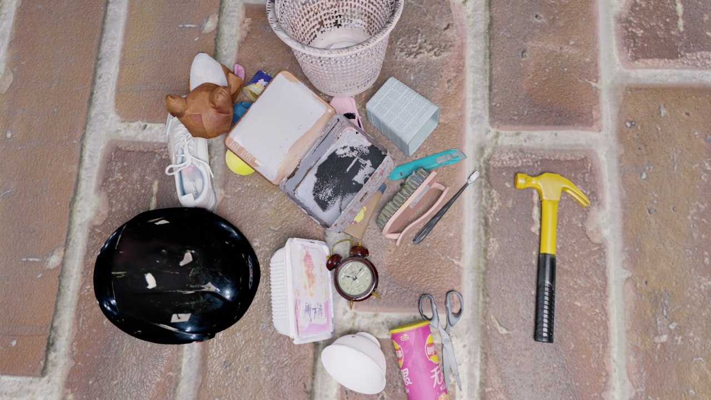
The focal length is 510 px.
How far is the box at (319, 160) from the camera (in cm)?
90.6
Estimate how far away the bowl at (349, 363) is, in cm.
87.1
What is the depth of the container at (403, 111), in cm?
94.4
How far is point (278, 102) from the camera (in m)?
0.950
